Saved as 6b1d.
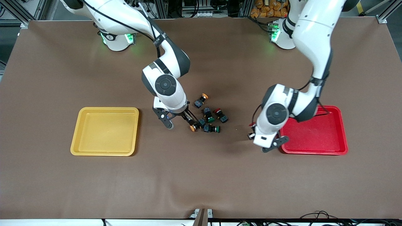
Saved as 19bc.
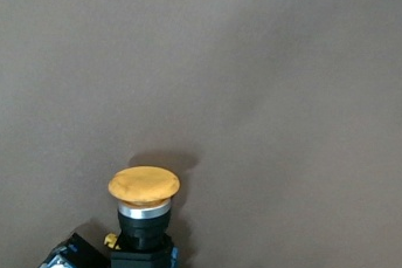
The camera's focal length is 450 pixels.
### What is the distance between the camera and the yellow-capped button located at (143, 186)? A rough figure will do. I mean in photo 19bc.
approx. 10 inches

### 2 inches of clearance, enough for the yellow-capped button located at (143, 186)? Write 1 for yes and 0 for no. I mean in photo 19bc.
1

